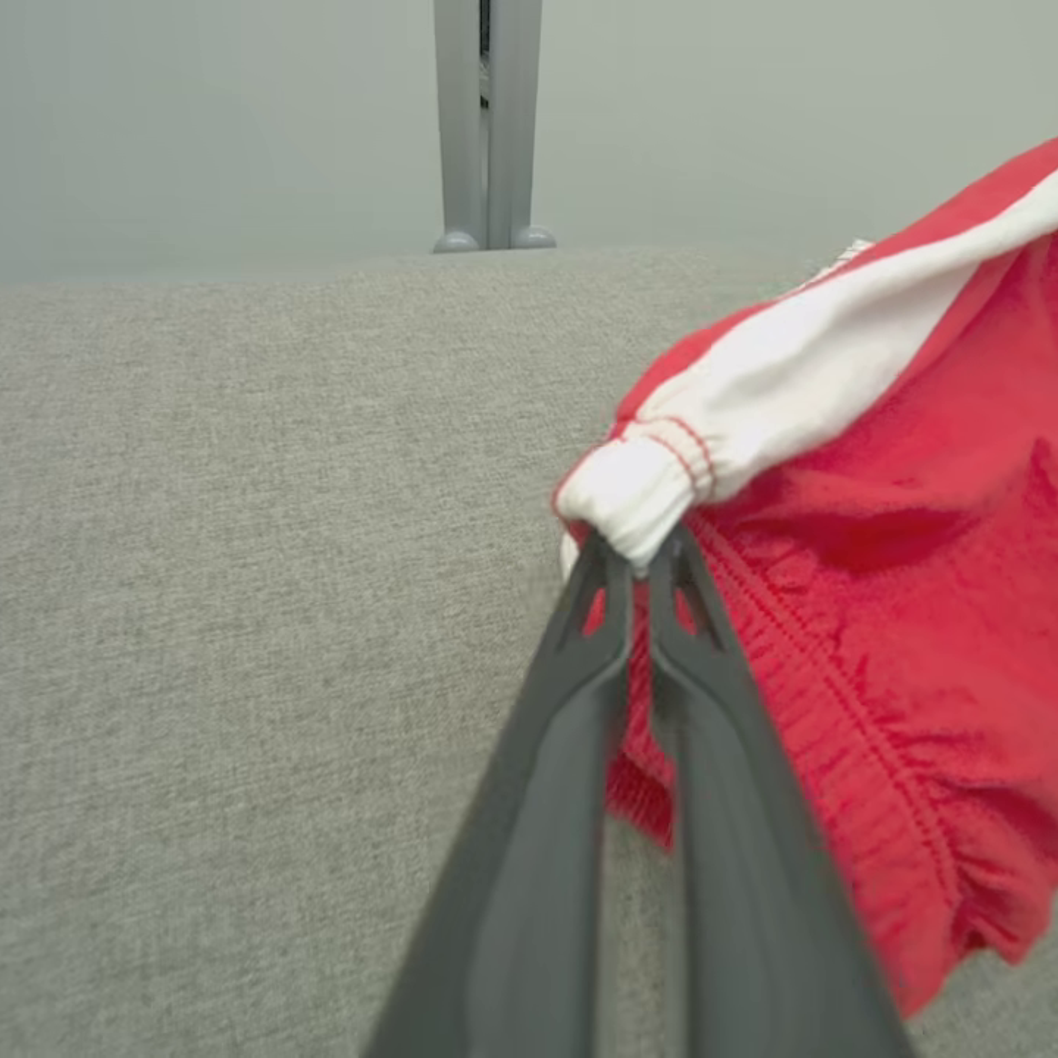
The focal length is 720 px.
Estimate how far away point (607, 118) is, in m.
0.594
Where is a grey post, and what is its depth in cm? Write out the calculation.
Position in the image: (487, 124)
Edges: (440, 127), (534, 126)
Apparent span = √((534 - 440)² + (127 - 126)²) = 94 px
Real span ≈ 7.5 cm
Depth = focal length × real span / apparent span = 720 × 7.5 / 94 = 57.4 cm
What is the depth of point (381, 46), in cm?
50.2
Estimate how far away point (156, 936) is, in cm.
12.0
